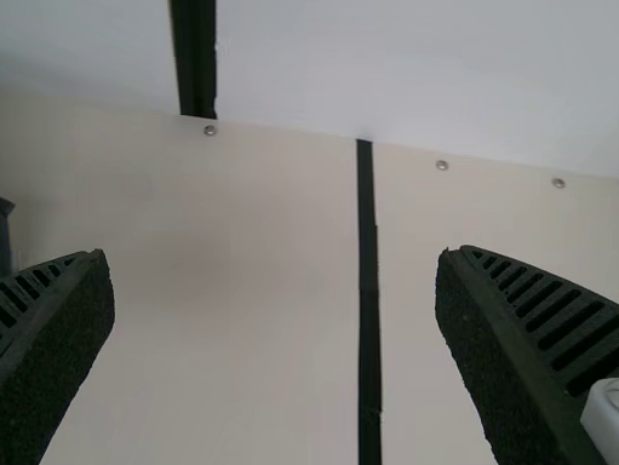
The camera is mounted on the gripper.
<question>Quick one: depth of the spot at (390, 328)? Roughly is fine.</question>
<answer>It's 41 centimeters away.</answer>
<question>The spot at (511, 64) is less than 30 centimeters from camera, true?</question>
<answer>no</answer>
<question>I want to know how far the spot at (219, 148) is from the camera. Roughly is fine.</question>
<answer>That's 50 centimeters.</answer>
